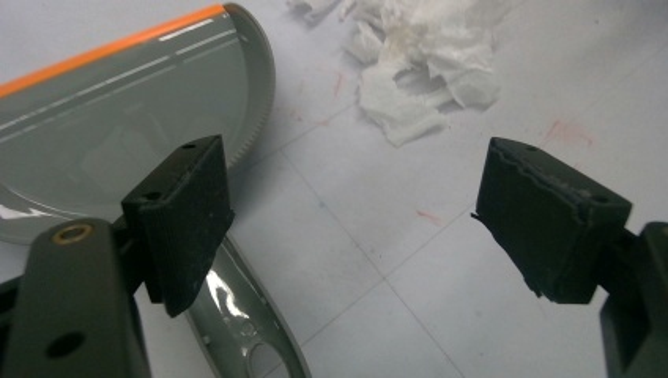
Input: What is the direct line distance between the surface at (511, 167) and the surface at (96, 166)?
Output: Around 20.2cm.
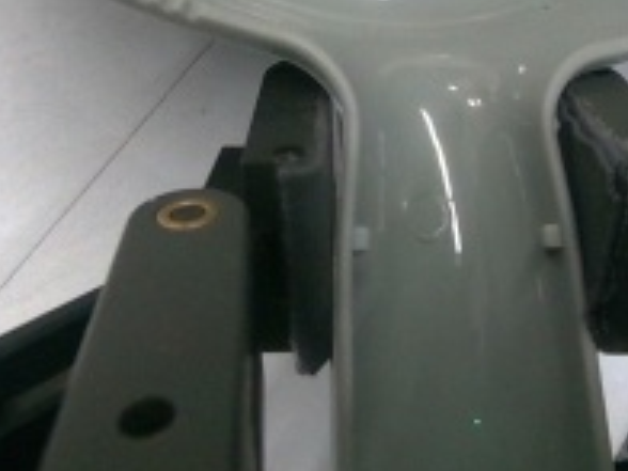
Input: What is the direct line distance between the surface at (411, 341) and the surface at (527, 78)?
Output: Around 4.3cm.
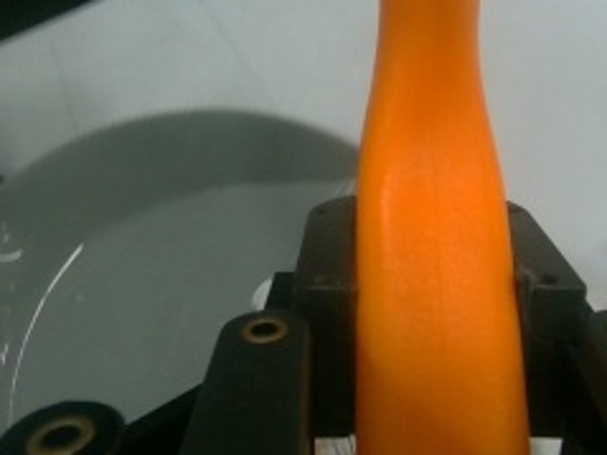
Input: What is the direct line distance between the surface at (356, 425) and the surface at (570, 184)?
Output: Around 15.0cm.
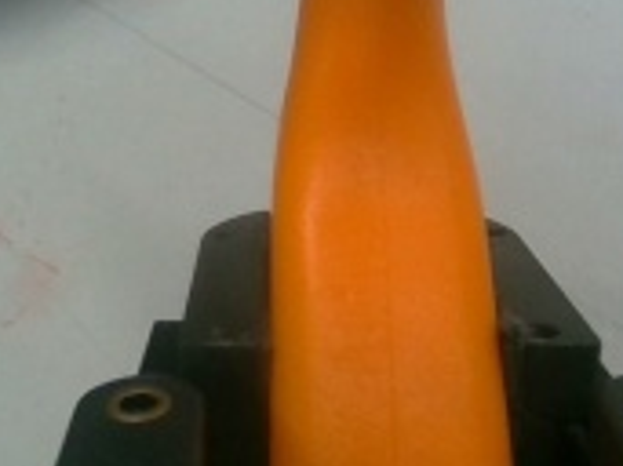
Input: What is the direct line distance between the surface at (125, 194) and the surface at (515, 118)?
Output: Around 12.6cm.
